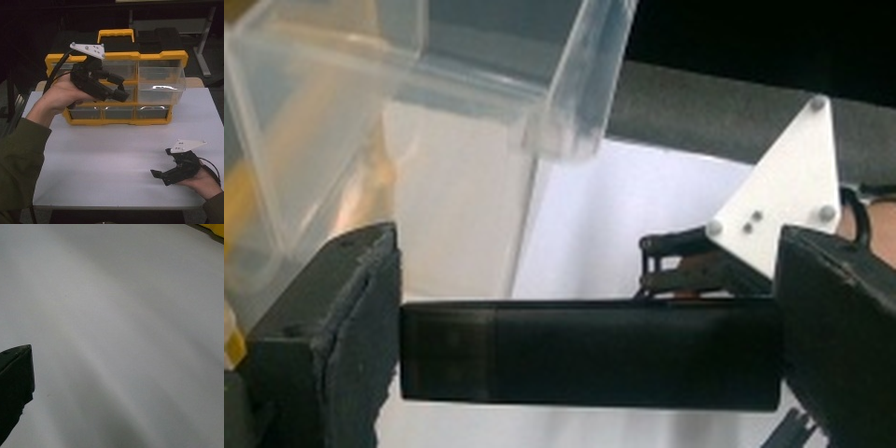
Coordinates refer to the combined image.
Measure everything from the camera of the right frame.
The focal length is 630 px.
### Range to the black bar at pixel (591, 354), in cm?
8 centimetres

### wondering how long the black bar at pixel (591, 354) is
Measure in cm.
5 centimetres

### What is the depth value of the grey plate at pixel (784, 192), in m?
0.29 metres

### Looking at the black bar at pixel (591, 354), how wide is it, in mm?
14 millimetres

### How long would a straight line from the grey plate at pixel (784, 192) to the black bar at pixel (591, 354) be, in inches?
9 inches

